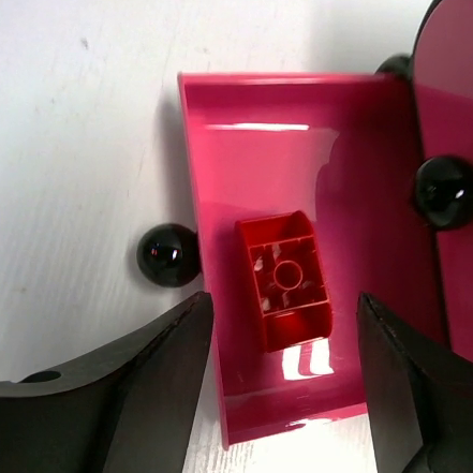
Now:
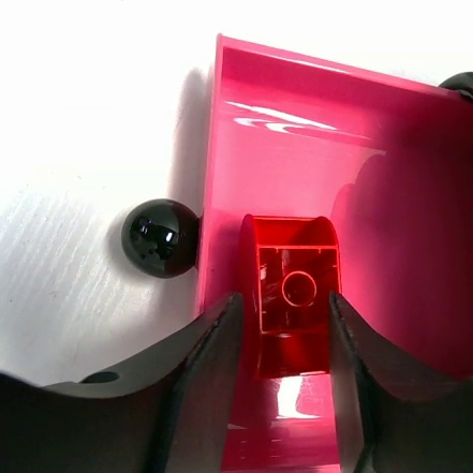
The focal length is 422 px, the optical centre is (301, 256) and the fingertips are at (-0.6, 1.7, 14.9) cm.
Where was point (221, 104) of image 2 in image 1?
[193, 131]
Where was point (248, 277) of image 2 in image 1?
[244, 273]
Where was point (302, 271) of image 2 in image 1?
[289, 260]
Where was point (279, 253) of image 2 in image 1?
[268, 248]
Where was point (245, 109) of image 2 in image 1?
[214, 130]
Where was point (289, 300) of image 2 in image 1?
[281, 286]
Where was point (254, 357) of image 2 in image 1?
[260, 336]
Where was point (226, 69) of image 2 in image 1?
[191, 101]
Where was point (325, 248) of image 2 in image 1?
[304, 238]
